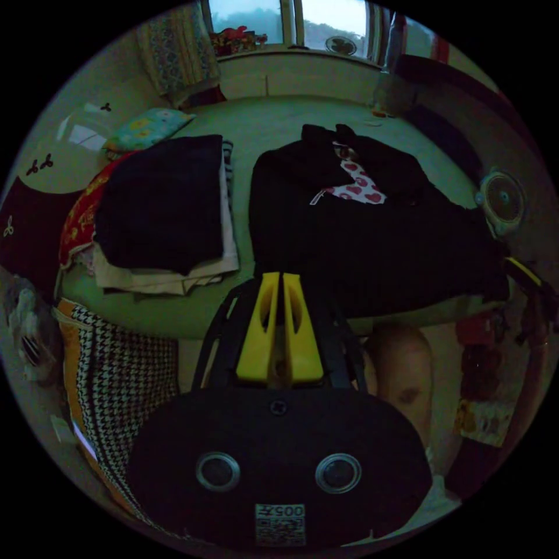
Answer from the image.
1. Can you see whether pixel column 177, row 229 or pixel column 188, row 285 is farther from the camera?
Pixel column 188, row 285, I'd say.
2. depth of pixel column 240, row 273
(Unit: inches)
The depth is 15.0 inches.
3. Pixel column 186, row 162 is less than 20 inches from camera, true? Answer yes or no.
yes
4. Looking at this photo, what's the depth of pixel column 232, row 262? (Unit: inches)
Maybe 13.9 inches.
5. I'd like the distance from the camera to pixel column 226, row 254. (Unit: inches)
It's about 13.6 inches away.
6. Estimate the distance between the camera and pixel column 190, row 314. (Unit: inches)
I'd say 14.5 inches.
